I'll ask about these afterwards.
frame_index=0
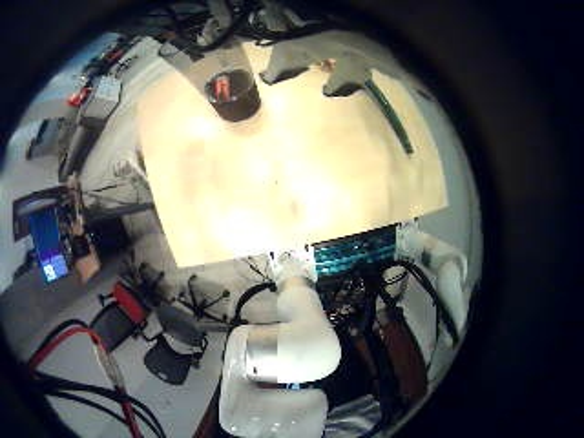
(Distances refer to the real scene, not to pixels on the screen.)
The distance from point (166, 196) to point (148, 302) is 1.88 metres.
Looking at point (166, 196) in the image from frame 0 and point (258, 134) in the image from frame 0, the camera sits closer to point (258, 134) in the image from frame 0.
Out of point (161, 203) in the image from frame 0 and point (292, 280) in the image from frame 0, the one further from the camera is point (161, 203) in the image from frame 0.
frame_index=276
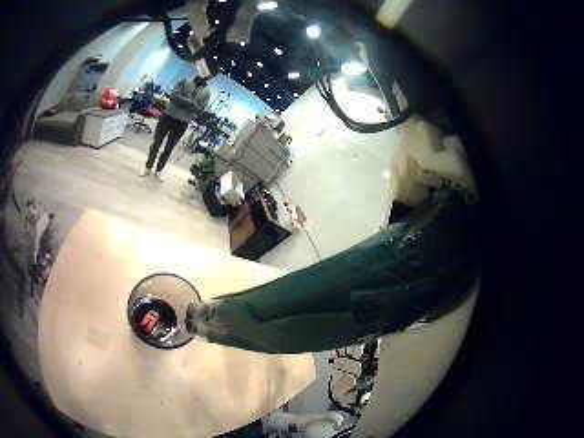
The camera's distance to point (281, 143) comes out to 1.78 metres.
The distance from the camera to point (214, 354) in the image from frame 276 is 0.36 metres.
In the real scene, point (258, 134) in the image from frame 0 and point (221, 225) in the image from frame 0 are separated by 0.26 metres, point to point.
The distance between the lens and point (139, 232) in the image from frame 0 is 1.50 metres.
